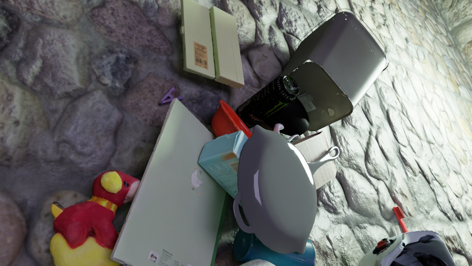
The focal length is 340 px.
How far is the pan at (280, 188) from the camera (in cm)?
58.3
